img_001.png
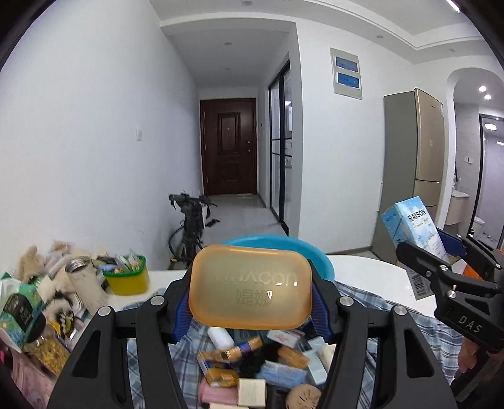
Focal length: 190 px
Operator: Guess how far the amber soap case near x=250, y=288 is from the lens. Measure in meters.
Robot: 0.08 metres
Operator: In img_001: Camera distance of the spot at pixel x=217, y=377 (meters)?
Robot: 0.22 metres
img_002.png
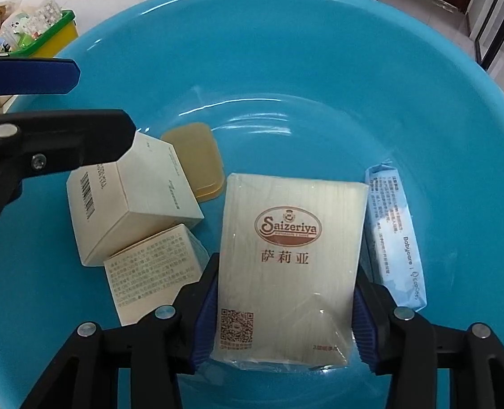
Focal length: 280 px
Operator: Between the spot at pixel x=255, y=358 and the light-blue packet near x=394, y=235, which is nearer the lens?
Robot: The spot at pixel x=255, y=358
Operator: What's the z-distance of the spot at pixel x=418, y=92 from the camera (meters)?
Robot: 0.16 metres
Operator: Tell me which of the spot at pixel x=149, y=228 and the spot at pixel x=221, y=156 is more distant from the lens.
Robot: The spot at pixel x=221, y=156
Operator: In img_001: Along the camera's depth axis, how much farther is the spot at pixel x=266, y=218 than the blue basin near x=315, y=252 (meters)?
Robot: 2.57 metres
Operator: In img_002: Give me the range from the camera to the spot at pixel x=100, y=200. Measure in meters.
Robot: 0.13 metres
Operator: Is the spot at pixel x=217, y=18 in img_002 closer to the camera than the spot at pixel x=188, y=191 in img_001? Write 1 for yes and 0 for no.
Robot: 1
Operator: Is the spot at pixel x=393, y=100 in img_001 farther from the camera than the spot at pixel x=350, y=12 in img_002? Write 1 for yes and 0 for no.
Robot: 1
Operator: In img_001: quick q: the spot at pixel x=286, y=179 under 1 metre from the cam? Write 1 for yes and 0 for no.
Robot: 0
